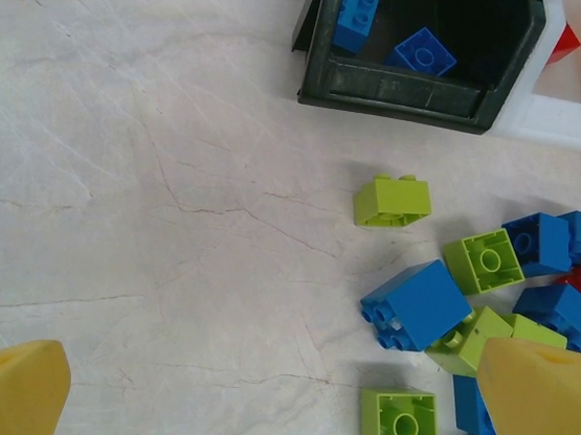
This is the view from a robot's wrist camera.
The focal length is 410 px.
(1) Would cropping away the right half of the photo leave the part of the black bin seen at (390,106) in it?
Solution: no
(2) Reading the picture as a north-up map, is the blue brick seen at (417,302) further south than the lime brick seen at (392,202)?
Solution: yes
